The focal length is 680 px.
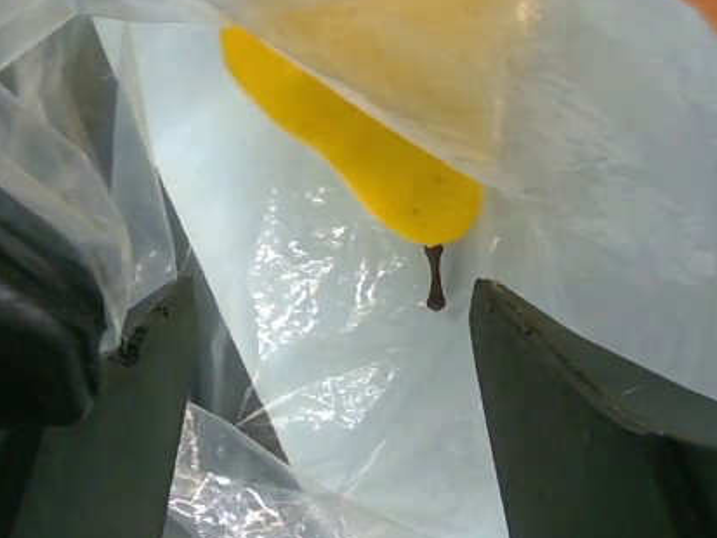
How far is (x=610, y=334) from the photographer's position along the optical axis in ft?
0.62

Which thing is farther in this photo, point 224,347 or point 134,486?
point 224,347

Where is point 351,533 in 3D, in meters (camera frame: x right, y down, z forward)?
(-0.002, 0.086, 0.226)

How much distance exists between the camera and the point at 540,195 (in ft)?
0.65

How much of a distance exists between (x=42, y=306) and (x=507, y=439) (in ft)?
0.28

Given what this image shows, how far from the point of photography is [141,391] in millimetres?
110

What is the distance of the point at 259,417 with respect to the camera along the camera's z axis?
243 mm

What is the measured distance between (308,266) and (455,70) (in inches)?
3.23

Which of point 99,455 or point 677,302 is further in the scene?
point 677,302

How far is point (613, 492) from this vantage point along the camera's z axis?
0.08m

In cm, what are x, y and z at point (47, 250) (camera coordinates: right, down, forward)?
(-3.3, -0.2, 7.2)

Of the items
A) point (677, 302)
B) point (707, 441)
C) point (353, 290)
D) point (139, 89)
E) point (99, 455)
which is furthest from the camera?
point (139, 89)

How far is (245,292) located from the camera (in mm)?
248

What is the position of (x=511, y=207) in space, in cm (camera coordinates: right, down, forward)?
(4.5, -1.8, 20.1)

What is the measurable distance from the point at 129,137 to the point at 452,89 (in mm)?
147

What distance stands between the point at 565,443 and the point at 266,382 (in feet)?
0.53

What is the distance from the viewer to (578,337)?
0.11m

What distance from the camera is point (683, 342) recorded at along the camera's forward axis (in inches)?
7.13

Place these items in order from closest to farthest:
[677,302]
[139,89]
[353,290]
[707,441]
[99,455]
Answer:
[707,441] < [99,455] < [677,302] < [353,290] < [139,89]

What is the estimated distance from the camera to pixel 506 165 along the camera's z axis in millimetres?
202

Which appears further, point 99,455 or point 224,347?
point 224,347

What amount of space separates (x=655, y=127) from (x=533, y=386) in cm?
10.7

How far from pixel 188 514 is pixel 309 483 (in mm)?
47
